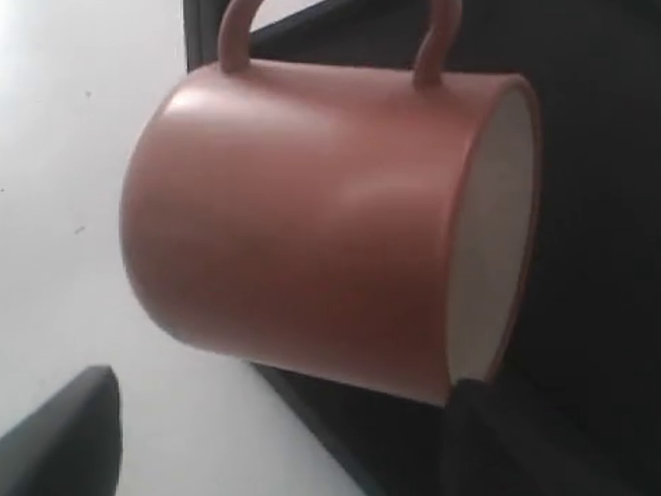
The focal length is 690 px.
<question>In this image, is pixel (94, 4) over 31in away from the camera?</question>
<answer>No</answer>
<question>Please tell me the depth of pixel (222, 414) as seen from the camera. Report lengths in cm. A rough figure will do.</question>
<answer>37cm</answer>
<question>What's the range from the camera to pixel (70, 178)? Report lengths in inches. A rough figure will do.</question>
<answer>18in</answer>
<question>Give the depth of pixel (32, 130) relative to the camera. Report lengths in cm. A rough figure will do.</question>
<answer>49cm</answer>
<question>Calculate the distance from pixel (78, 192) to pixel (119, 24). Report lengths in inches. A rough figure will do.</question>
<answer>7in</answer>
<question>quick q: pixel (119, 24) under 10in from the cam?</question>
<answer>No</answer>
